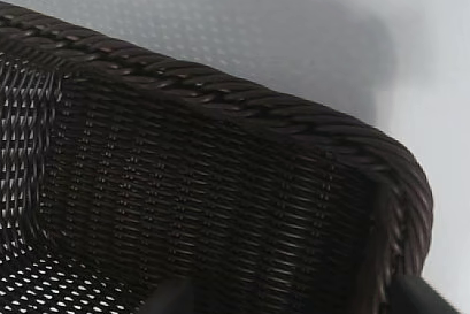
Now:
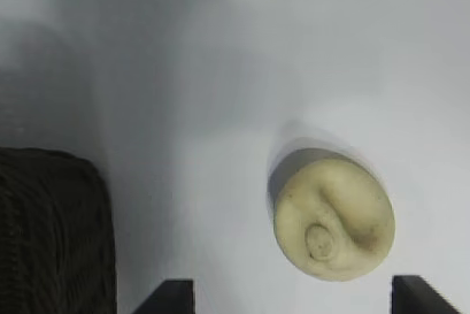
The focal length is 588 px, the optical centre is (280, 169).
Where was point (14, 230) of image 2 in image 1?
[391, 233]
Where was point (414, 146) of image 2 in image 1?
out of view
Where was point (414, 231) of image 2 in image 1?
out of view
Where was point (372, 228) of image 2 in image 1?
out of view
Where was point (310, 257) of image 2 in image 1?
out of view
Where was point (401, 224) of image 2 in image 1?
out of view
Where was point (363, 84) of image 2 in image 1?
out of view
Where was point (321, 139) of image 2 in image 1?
out of view
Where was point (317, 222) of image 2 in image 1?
out of view
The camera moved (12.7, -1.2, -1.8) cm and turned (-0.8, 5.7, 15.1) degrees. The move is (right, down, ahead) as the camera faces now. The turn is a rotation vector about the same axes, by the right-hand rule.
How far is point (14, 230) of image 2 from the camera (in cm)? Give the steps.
In image 1: (391, 233)
Lens distortion: small
Corrected for the turn = (391, 233) rotated by (0.8, -5.7, -15.1) degrees = (343, 201)
Disparity in x = 343 - 14 = 329 px
Pixels from centre = 343 - 280 = 63 px
Depth = (focal length * move right - pixels from centre * move ahead) / disparity = (588 * 12.7 - 63 * (-1.8)) / 329 = (7467.6 - (-113.4)) / 329 = 7581 / 329 = 23.0 cm
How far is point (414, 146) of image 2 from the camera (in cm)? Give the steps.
In image 1: out of view, so can't triangulate
Estimated depth ≈ 29.5 cm
